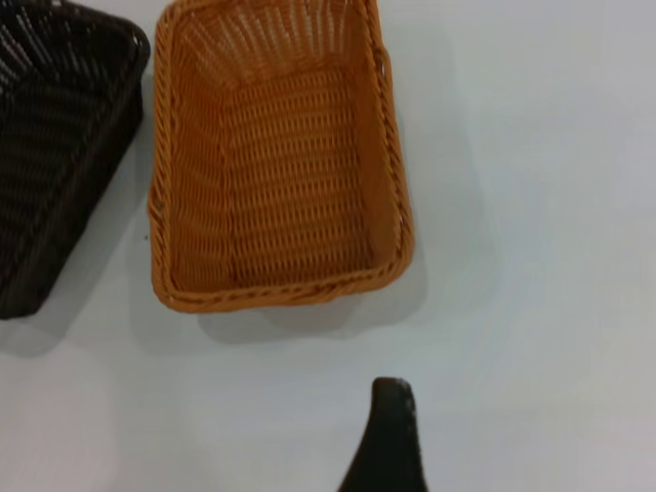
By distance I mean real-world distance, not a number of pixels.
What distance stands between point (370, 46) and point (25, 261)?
33.5 centimetres

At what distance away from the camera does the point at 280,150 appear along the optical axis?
0.593m

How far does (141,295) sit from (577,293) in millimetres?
370

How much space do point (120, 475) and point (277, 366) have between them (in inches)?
5.94

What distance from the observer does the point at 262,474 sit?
1.592ft

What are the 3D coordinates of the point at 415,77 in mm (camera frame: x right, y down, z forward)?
(89, -167, 601)

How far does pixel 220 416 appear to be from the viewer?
50.8cm

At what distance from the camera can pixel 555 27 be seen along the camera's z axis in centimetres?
59.5

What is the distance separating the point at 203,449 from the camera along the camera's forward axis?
1.642 ft

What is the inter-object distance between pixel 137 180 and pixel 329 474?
33.3cm

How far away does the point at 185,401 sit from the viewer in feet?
1.701

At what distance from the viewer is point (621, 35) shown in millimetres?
580

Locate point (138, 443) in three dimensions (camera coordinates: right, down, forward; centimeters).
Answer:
(-15.0, 15.7, 51.2)

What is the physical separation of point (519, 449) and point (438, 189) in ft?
0.735

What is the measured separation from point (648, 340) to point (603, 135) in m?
0.182

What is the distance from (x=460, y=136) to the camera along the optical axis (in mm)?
568

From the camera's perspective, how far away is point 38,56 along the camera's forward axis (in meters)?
0.666

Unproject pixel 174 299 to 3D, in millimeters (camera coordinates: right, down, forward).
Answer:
(-107, 35, 454)
